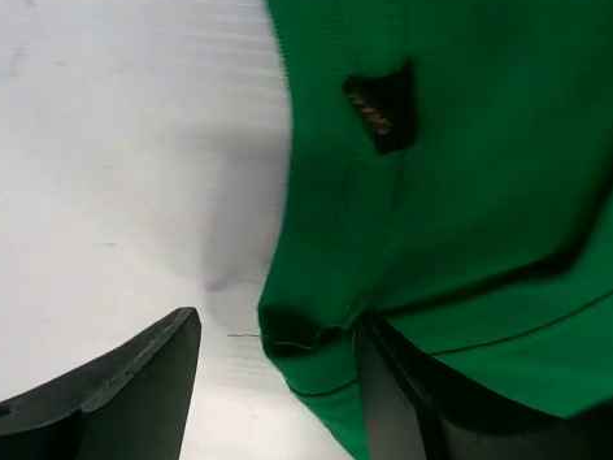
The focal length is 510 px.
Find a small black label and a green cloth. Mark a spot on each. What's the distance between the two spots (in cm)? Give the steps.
Small black label: at (382, 100), depth ≈ 10.6 cm
Green cloth: at (535, 241), depth ≈ 11.9 cm
Gap across the image ≈ 4.8 cm
Depth gap = 11.9 - 10.6 = 1.3 cm
Total distance = sqrt(gap across the image^2 + depth gap^2) = sqrt(4.8^2 + 1.3^2) = 5.0 cm
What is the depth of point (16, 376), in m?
0.214
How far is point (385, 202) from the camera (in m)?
0.119
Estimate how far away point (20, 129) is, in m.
0.136
